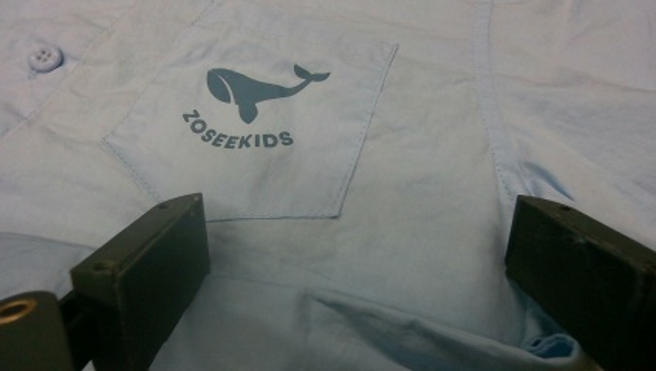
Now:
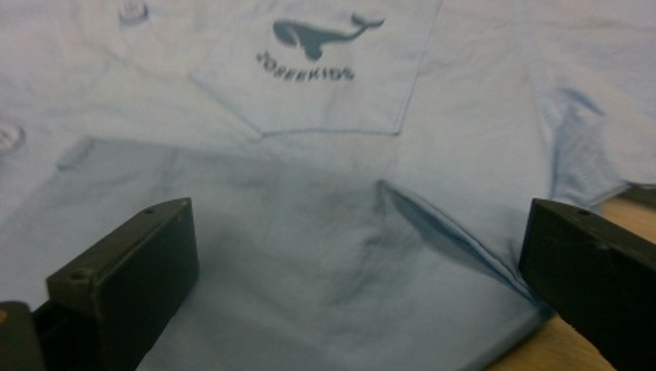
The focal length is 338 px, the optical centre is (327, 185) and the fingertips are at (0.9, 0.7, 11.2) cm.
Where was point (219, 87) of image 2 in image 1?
[137, 156]
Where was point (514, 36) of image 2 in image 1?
[475, 94]
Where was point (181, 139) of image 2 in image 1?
[86, 224]
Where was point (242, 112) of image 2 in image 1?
[159, 189]
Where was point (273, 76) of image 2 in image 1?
[199, 142]
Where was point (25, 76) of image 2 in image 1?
out of view
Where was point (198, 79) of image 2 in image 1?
[114, 145]
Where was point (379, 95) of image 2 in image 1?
[319, 166]
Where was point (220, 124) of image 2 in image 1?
[132, 205]
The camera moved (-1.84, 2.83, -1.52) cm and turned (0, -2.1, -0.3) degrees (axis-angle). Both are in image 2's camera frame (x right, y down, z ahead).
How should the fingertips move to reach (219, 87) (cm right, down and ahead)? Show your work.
Same point in image 1: (137, 156)
Lens distortion: small
Corrected for the turn = (137, 156) rotated by (0, 2.1, 0.3) degrees = (153, 156)
Shift in y = 156 - 87 = 69 px
Pixels from centre = 156 - 185 = -29 px
Depth = (focal length * move down - pixels from centre * move ahead) / shift = (338 * 2.83 - (-29) * (-1.52)) / 69 = (956.54 - 44.08) / 69 = 912.46 / 69 = 13.2 cm
Right of the camera = (x - centre x) * depth / focal length = (219 - 327) * 13.2 / 338 = -4.2 cm
Down from the camera = (y - centre y) * depth / focal length = (87 - 185) * 13.2 / 338 = -3.8 cm
From the fingertips = (right, down, depth) - fingertips = (-4.2, -3.8, 13.2) - (0.9, 0.7, 11.2) = (-5.1, -4.5, 2.0) cm
Is that point where the fingertips would close? no
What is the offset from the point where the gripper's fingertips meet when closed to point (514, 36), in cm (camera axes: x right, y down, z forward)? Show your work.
Same point in image 1: (475, 94)
Lens distortion: small
Corrected for the turn = (475, 94) rotated by (0, 2.1, 0.3) degrees = (490, 93)
Shift in y = 93 - 36 = 57 px
Pixels from centre = 93 - 185 = -92 px
Depth = (focal length * move down - pixels from centre * move ahead) / shift = (338 * 2.83 - (-92) * (-1.52)) / 57 = (956.54 - 139.84) / 57 = 816.7 / 57 = 14.3 cm
Right of the camera = (x - centre x) * depth / focal length = (514 - 327) * 14.3 / 338 = 7.9 cm
Down from the camera = (y - centre y) * depth / focal length = (36 - 185) * 14.3 / 338 = -6.3 cm
From the fingertips = (right, down, depth) - fingertips = (7.9, -6.3, 14.3) - (0.9, 0.7, 11.2) = (7.0, -7.0, 3.1) cm
Is that point where the fingertips would close? no
